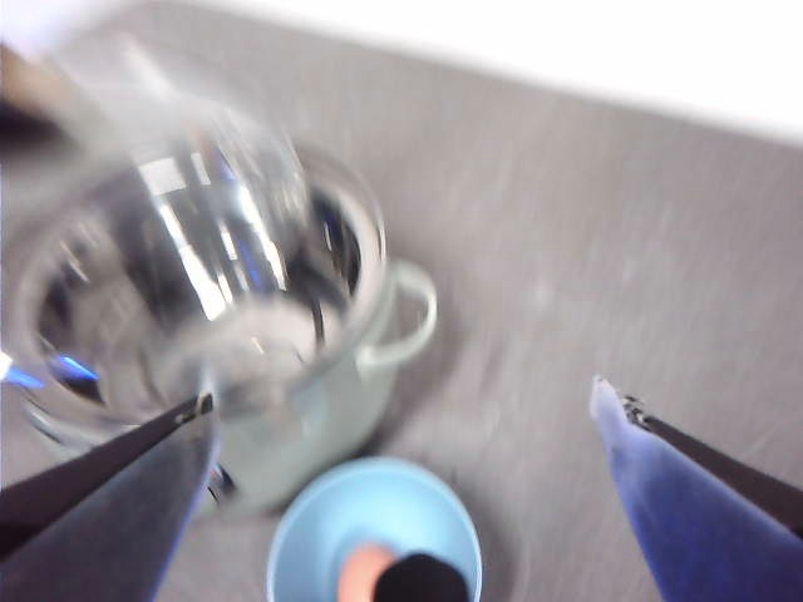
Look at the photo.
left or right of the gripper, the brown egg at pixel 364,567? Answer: I'm going with left.
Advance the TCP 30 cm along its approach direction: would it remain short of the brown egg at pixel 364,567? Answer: no
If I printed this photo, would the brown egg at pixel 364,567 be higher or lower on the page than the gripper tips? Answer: In the photo, the brown egg at pixel 364,567 appears lower than the gripper tips.
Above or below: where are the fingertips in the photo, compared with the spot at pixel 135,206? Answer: In the photo, the fingertips are below the spot at pixel 135,206.
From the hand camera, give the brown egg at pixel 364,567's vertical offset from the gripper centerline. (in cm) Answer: The brown egg at pixel 364,567 is 19.6 cm down.
